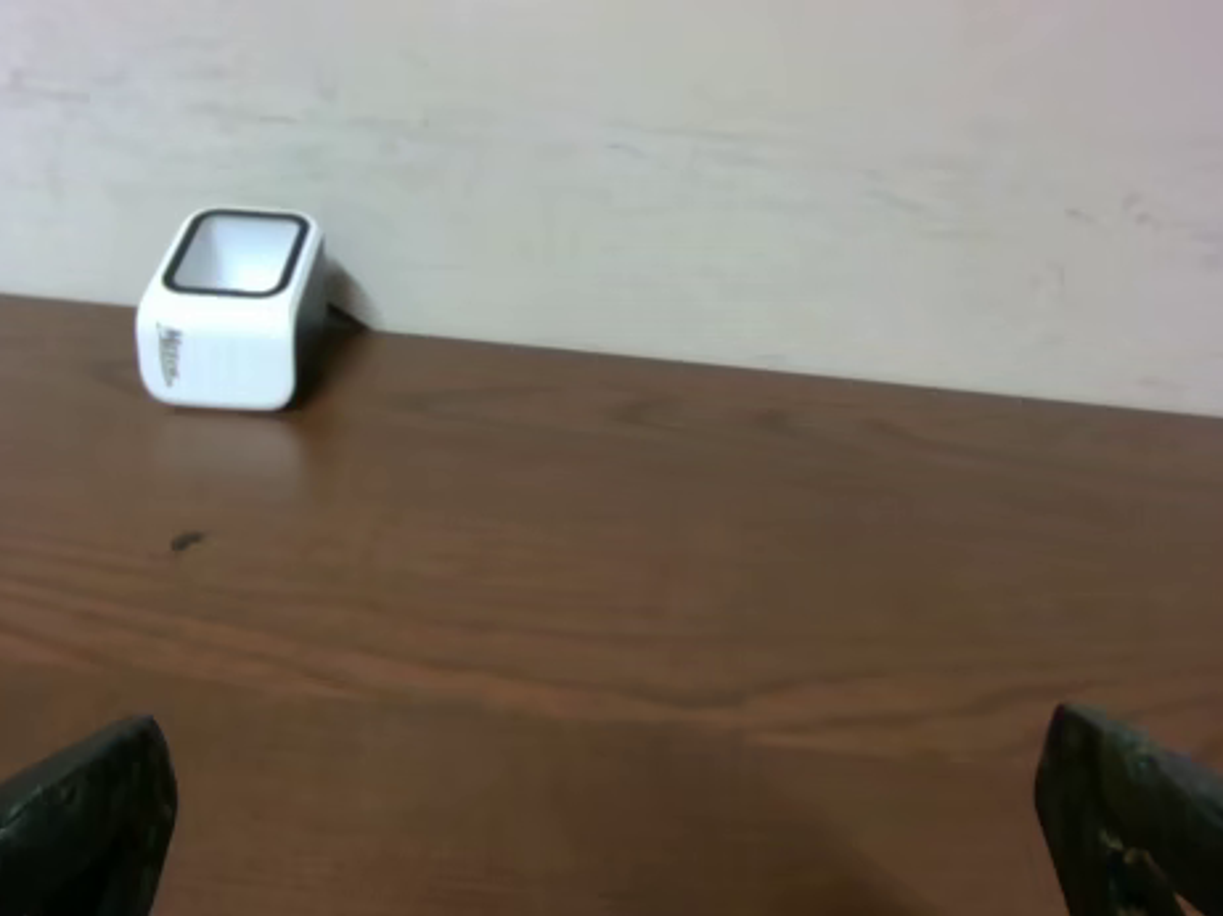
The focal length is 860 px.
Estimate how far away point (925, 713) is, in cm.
33.7
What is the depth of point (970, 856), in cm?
28.2
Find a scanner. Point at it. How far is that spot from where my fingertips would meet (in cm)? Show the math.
Where the fingertips would meet: at (588, 788), depth ≈ 9.5 cm
Scanner: at (234, 311), depth ≈ 47.3 cm
Forward = object depth − fingertip depth = 47.3 − 9.5 = 37.8 cm
Right of the fingertips ≈ -19.6 cm
Down from the fingertips ≈ -12.4 cm
Distance = √(forward² + right² + down²) = √(37.8² + (-19.6)² + (-12.4)²) = 44.3 cm
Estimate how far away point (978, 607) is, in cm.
39.9
